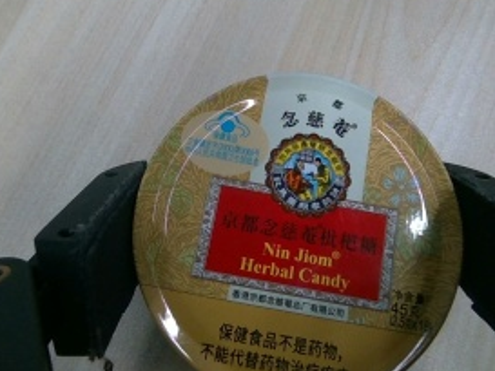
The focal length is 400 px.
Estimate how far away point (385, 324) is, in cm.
7.3
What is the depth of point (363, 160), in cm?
7.9
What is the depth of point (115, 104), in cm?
11.8
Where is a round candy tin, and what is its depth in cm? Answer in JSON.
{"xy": [296, 228], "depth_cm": 7.7}
